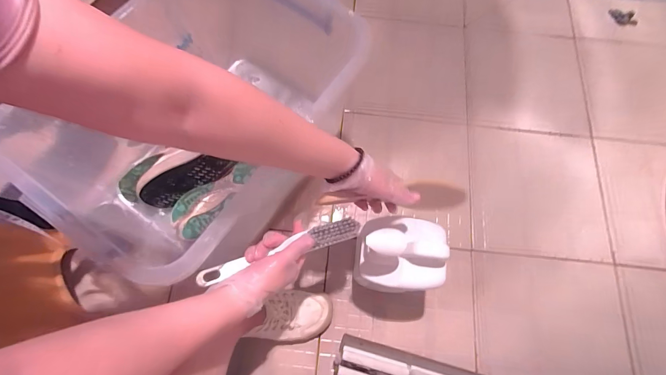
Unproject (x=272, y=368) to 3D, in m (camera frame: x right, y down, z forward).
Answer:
(-0.113, 0.336, 0.619)

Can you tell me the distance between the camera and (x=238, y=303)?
1.230 feet

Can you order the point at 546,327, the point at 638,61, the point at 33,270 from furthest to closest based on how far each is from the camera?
1. the point at 638,61
2. the point at 546,327
3. the point at 33,270

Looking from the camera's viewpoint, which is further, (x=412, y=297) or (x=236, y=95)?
(x=412, y=297)

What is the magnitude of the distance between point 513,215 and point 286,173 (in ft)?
1.639

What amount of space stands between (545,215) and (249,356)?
664 millimetres

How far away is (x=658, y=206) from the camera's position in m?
0.730

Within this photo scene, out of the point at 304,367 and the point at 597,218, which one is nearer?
the point at 304,367

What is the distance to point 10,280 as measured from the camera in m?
0.529

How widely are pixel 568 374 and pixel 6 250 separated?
3.383 ft

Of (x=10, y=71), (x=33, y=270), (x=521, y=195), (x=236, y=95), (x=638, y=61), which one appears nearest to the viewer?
(x=10, y=71)

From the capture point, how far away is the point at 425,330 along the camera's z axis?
64.9cm

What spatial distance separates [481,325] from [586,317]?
21.7 centimetres

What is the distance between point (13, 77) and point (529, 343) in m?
0.819

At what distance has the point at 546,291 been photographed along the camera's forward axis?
686 mm

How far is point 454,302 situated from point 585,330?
0.262 meters

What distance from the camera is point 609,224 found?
0.704 m

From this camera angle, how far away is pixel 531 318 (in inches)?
26.44

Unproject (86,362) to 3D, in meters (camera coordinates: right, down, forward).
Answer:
(-0.188, 0.133, 0.254)

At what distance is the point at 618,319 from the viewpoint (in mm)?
671

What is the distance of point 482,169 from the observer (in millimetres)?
783

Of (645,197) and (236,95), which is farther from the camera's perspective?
(645,197)

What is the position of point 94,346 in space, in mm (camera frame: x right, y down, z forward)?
(-191, 127, 266)
